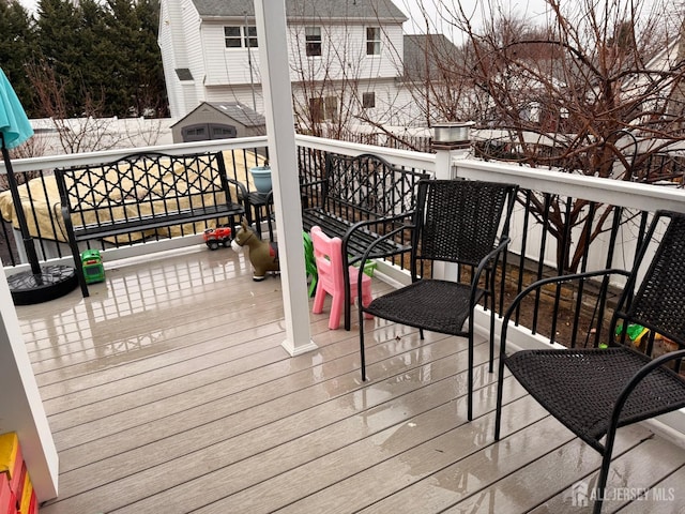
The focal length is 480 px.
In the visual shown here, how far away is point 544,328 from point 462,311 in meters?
2.74

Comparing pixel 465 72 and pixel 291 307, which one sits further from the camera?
pixel 465 72

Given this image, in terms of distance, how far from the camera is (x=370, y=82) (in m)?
9.65

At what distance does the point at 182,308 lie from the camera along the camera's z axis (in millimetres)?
3244

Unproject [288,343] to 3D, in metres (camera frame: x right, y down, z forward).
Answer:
(-0.30, 0.47, 2.66)

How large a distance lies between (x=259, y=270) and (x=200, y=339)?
0.92 m

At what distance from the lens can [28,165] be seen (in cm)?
360

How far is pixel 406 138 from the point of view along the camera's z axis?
6250 millimetres

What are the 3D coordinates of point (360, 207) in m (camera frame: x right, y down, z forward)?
(0.13, -0.37, 3.64)

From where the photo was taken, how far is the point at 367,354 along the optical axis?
8.49 ft

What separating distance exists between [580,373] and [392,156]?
80.3 inches

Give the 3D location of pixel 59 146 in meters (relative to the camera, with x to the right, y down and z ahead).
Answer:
(-6.88, -2.69, 11.75)

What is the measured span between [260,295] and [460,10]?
3011mm

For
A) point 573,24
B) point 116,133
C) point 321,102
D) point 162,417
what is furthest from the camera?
point 116,133

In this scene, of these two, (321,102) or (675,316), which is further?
(321,102)

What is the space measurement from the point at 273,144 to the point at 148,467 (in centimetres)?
146

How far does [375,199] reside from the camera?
3623mm

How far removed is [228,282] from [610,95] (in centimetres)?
323

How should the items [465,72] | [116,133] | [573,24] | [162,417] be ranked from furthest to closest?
[116,133] > [465,72] > [573,24] > [162,417]

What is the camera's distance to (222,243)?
14.5ft

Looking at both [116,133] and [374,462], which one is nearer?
[374,462]

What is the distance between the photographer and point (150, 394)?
233 centimetres

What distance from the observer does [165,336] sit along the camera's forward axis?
2.88 metres
